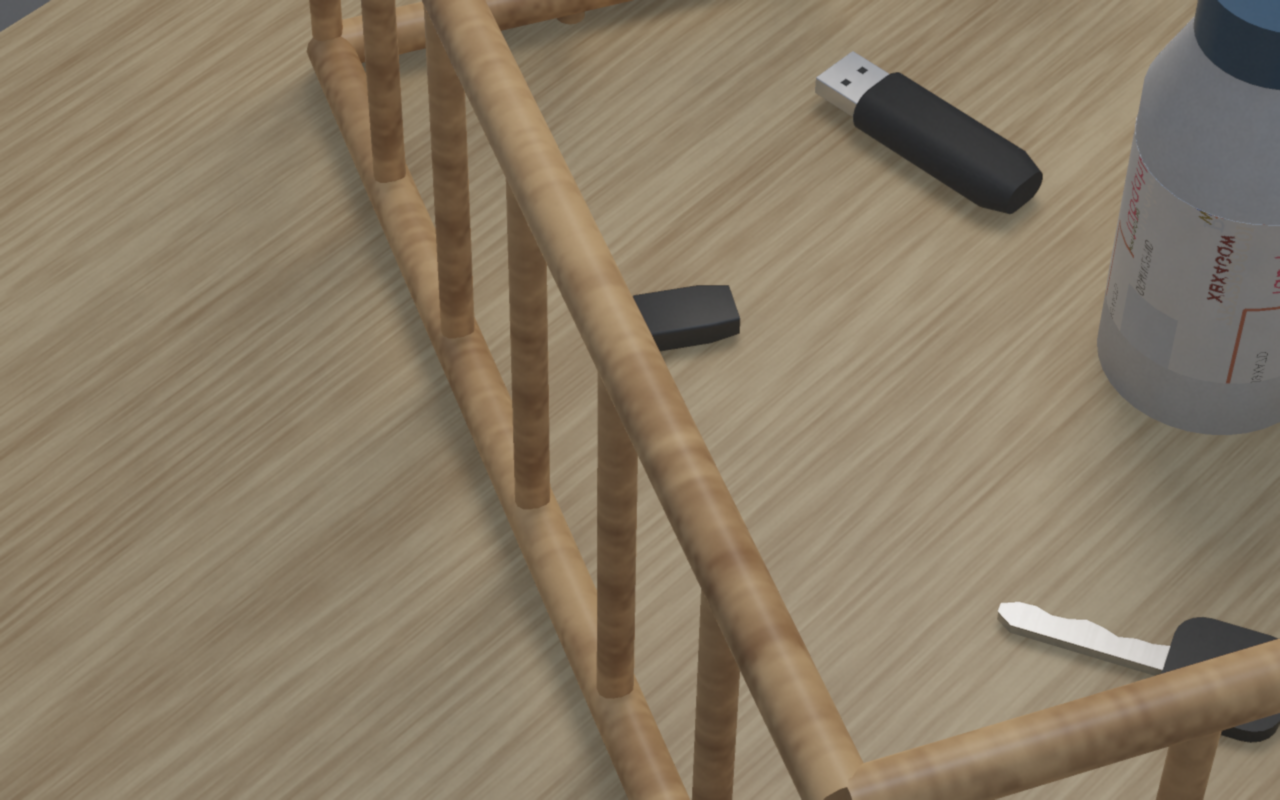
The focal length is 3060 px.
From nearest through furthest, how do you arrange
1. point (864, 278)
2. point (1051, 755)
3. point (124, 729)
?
point (1051, 755) → point (124, 729) → point (864, 278)

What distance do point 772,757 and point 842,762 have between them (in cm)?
12.8

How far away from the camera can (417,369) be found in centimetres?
60.0

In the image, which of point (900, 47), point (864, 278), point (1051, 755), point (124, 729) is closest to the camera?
point (1051, 755)

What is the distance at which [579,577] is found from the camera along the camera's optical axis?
552 millimetres

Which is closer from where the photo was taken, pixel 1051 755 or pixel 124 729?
pixel 1051 755

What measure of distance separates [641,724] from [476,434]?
0.075 m

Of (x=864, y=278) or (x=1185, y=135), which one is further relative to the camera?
(x=864, y=278)

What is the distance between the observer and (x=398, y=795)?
53.4cm

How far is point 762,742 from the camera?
542 millimetres

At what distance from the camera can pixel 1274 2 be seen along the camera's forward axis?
0.529m

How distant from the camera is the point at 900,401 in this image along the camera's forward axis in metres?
0.596

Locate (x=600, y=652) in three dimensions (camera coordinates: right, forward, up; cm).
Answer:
(-0.7, 52.6, -4.3)

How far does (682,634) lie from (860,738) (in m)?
0.039

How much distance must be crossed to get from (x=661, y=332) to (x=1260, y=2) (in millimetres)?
137

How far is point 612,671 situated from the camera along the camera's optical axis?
1.733 ft

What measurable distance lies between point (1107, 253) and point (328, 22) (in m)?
0.169

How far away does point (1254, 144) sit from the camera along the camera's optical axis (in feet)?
1.766

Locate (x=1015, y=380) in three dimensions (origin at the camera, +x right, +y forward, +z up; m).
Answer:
(0.074, 0.600, 0.004)

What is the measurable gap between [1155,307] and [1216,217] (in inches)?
1.17

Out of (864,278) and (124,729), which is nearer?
(124,729)

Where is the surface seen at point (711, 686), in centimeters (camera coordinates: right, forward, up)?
(1.1, 46.0, -4.3)

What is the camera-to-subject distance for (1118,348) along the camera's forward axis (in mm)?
592
